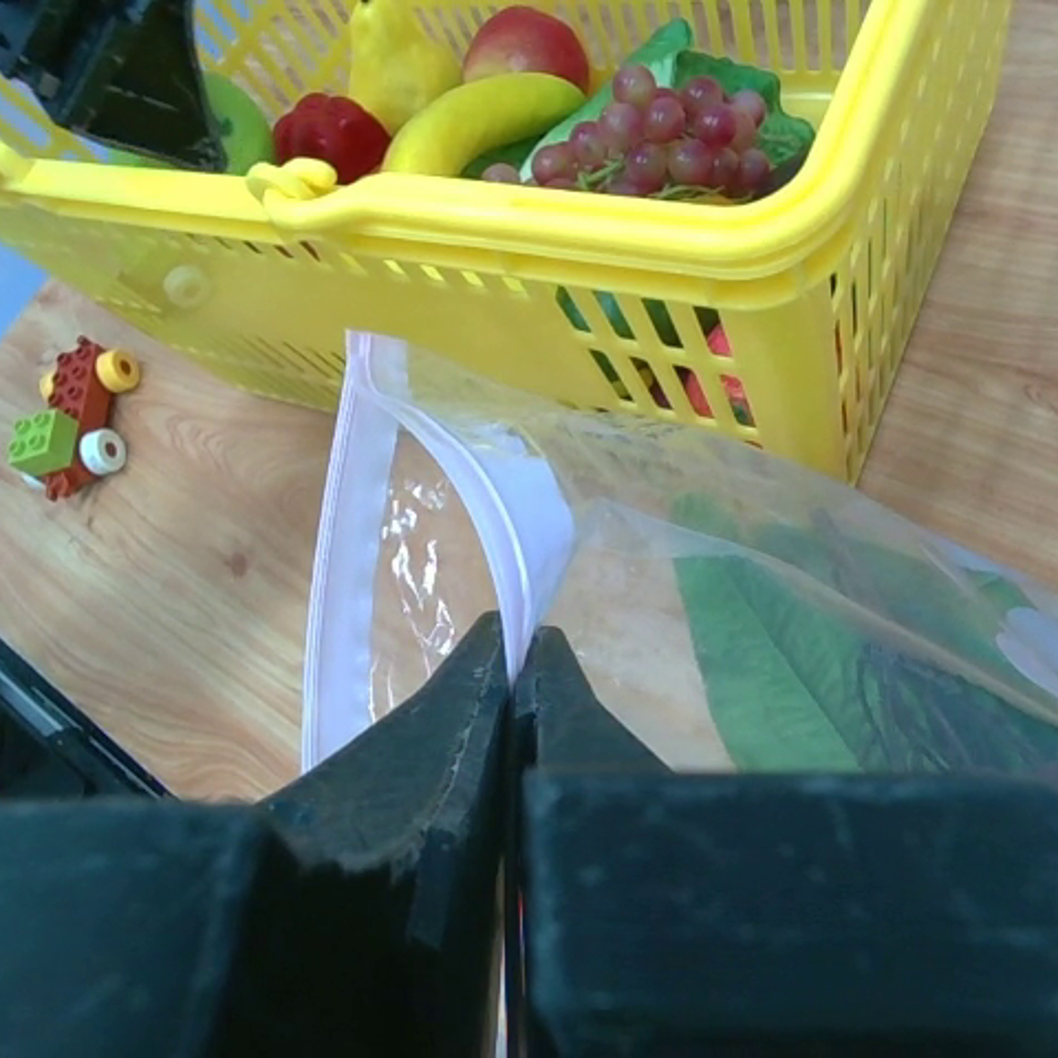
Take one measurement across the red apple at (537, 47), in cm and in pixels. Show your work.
Physical size ≈ 6.3 cm
Endpoints: (472, 41), (584, 52)
Size in the image = √((584 - 472)² + (52 - 41)²) = 113 px
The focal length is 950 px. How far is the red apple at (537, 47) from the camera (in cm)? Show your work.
Depth = focal length × physical size / size in the image = 950 × 6.3 / 113 = 53.0 cm
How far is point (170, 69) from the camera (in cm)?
39.1
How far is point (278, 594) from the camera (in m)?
0.512
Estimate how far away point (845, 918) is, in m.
0.031
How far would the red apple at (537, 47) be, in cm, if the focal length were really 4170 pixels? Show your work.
Depth = focal length × physical size / size in the image = 4170 × 6.3 / 113 = 232.5 cm
